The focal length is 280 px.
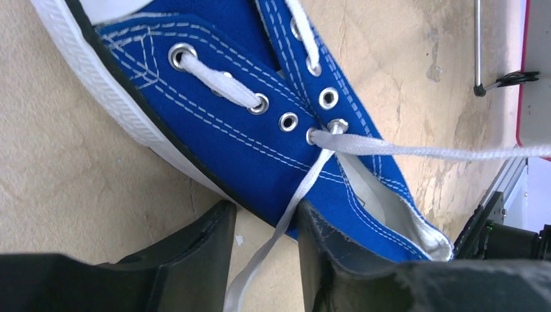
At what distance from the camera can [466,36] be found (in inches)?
13.48

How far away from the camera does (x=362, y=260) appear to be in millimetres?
71

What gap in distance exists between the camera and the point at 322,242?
87 mm

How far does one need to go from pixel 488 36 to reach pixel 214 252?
48.3 centimetres

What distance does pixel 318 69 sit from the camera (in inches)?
4.64

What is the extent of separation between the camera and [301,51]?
11.2 cm

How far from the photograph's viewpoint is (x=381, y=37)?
0.23 metres

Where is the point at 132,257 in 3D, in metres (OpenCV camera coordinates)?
(-0.038, 0.026, 0.072)

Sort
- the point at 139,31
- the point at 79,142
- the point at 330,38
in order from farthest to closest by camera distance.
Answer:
the point at 330,38
the point at 79,142
the point at 139,31

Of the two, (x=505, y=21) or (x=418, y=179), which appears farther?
(x=505, y=21)

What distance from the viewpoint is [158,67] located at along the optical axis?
9.3 cm

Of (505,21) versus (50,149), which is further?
(505,21)

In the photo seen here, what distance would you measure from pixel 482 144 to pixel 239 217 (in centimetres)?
43.1

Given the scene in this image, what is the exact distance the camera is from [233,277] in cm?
16.1

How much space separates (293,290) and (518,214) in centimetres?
65.3

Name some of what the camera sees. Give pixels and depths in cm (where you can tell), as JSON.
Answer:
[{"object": "slack lace", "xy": [292, 202]}, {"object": "blue sneaker", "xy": [214, 140], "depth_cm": 11.1}]

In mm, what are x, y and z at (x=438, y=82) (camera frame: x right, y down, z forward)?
(176, -85, 306)

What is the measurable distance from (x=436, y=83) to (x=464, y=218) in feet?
0.74
